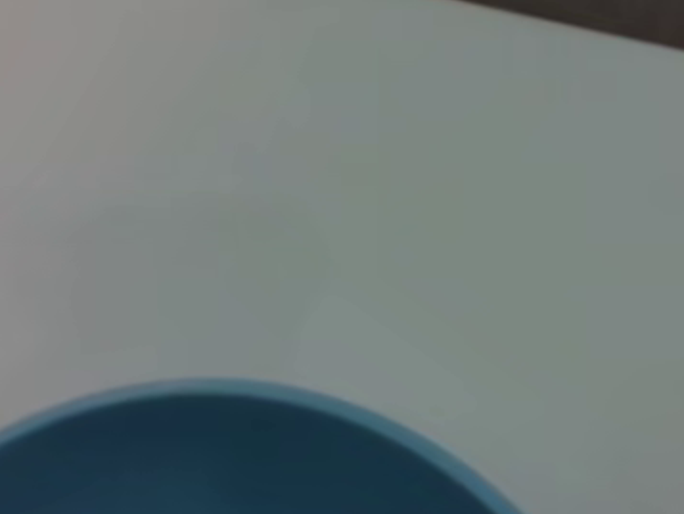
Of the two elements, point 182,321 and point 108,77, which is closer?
point 182,321

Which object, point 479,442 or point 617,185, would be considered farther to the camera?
point 617,185

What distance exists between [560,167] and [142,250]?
0.148 metres

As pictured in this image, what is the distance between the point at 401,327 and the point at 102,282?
0.319ft

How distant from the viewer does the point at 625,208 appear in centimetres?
39.7

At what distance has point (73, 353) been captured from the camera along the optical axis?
355mm

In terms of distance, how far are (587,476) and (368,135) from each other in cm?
15.4

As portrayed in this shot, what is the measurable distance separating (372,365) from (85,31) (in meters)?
0.198

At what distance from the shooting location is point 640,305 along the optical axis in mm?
368

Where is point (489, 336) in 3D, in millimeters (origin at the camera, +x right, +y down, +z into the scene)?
(46, 25, 359)

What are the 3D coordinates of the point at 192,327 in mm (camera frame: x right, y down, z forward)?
(-47, 22, 362)

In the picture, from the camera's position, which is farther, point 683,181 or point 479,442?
point 683,181

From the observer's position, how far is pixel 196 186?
403mm

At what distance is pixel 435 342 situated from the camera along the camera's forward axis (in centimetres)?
35.8

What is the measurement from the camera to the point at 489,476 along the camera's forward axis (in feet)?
1.073

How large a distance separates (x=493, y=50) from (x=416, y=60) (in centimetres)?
3.1

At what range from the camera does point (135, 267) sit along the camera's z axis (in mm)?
379

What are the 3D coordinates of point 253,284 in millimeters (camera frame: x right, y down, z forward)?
(-28, 9, 374)

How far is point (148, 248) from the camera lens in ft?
1.259

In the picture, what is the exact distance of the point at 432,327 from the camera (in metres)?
0.362

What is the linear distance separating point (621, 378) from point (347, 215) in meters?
0.107
